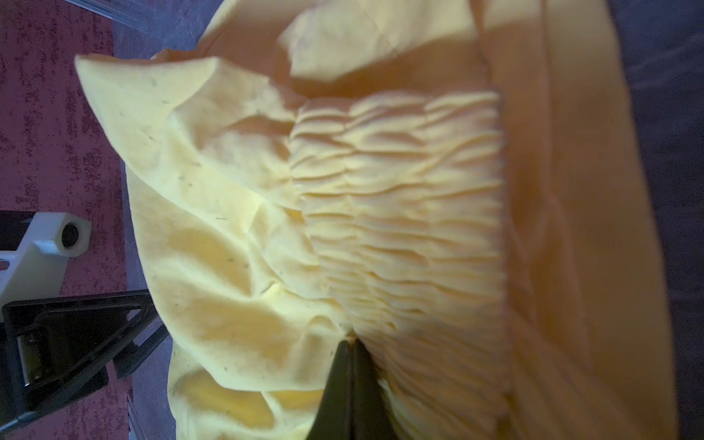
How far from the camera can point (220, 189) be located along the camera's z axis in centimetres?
10.9

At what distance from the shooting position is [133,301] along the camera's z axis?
0.182 m

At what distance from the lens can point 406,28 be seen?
0.242ft

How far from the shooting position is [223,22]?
144 mm

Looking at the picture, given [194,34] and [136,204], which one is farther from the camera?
[194,34]

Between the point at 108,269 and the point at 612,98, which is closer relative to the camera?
the point at 612,98

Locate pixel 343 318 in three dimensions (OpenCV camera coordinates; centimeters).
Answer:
(-0.2, 4.0, 10.1)

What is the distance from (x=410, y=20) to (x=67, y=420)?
2.612ft

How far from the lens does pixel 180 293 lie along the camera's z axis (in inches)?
5.29

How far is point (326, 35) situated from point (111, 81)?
10.7cm

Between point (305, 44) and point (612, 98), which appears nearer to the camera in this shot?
point (612, 98)

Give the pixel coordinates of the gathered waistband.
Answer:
(400, 209)

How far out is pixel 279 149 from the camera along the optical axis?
75mm

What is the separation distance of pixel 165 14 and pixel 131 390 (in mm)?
622

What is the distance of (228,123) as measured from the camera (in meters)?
0.089

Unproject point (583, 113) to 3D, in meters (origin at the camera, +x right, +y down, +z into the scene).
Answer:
(0.063, -0.025, 0.066)

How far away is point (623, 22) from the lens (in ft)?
0.196

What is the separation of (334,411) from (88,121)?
2.201 feet
